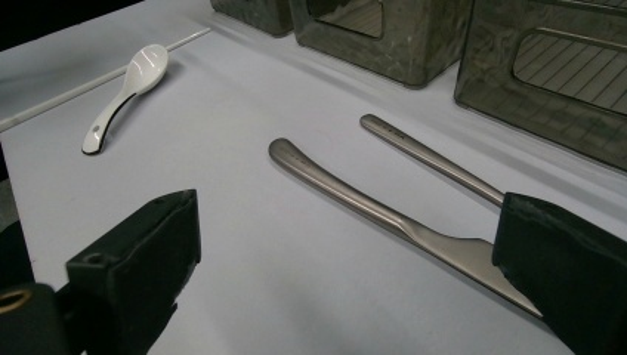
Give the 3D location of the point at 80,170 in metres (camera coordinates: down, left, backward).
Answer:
(-0.005, 0.175, -0.241)

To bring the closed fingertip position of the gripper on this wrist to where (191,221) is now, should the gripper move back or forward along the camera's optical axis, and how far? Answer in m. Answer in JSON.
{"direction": "back", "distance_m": 0.032}

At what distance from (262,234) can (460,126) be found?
5.66 inches

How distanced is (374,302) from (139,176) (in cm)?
18.0

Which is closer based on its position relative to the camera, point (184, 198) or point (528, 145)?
point (184, 198)

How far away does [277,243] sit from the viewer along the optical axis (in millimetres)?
172

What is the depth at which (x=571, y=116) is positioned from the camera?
0.175 metres

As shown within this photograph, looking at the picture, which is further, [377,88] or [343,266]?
[377,88]

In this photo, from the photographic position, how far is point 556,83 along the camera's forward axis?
22.0 cm

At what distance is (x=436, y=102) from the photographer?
0.751ft

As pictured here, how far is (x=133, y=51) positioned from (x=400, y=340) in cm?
41.1

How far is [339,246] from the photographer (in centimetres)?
16.5

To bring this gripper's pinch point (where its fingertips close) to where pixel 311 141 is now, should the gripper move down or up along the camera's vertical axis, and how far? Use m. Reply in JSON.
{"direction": "up", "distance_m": 0.031}

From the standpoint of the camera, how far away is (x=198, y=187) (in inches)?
8.27

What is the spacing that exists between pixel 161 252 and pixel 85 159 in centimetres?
23.5

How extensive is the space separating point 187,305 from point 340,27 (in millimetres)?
231

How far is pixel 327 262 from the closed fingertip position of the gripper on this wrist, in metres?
0.060

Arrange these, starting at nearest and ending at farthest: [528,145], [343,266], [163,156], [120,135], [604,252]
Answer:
1. [604,252]
2. [343,266]
3. [528,145]
4. [163,156]
5. [120,135]

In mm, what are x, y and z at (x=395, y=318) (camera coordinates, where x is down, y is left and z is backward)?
(61, -35, -137)

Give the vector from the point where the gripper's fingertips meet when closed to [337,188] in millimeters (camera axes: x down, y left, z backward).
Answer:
(0, -6, -75)

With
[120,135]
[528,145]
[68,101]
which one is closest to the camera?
[528,145]

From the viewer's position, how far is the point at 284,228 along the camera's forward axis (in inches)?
7.01

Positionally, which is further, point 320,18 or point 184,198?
point 320,18

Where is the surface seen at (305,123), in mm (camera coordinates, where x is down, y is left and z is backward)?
(-39, 6, -236)

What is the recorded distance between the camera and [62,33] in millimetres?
458

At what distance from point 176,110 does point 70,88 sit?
158 millimetres

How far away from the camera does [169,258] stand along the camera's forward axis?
2.80 inches
